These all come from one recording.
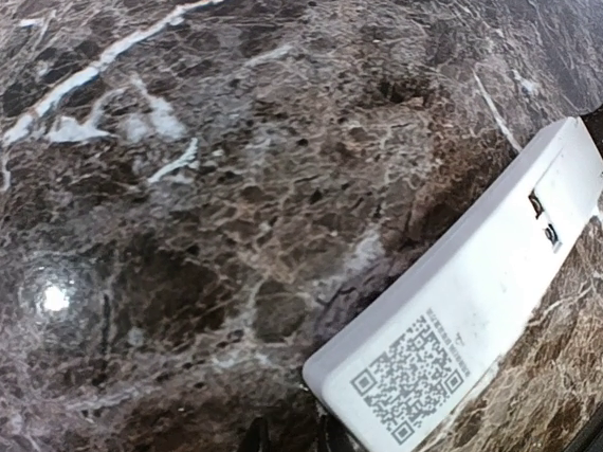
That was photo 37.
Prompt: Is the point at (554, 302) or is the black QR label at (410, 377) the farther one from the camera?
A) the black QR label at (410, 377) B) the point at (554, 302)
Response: B

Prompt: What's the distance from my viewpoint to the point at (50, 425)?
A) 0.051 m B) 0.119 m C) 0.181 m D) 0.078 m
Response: D

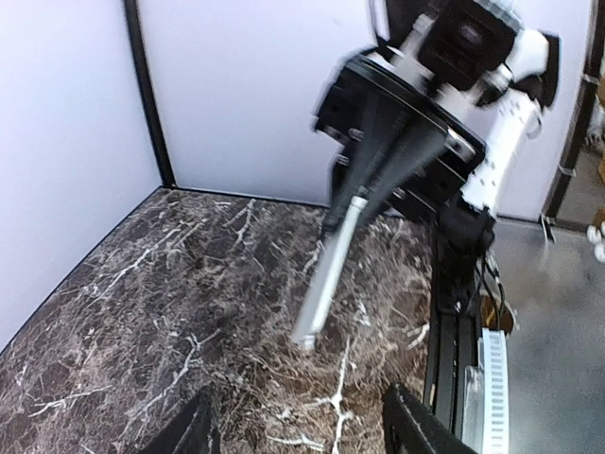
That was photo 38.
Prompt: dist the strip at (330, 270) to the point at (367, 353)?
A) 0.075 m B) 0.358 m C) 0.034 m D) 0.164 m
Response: B

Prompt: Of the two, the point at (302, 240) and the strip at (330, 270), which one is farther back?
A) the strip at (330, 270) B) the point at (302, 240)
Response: B

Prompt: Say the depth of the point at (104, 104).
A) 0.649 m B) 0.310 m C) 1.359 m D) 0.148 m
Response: A

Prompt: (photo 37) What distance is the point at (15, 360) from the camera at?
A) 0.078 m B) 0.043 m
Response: A

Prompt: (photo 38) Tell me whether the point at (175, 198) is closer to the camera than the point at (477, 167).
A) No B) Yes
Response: A

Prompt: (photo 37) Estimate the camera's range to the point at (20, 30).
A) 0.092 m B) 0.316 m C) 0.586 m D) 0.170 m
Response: A

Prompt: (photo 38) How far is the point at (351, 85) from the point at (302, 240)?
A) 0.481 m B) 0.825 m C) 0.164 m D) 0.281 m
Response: A

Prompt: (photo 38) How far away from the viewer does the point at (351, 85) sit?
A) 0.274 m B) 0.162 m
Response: B

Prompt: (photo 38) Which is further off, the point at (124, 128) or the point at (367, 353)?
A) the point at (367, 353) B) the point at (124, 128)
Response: B

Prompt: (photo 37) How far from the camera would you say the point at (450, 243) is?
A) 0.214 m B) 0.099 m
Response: B

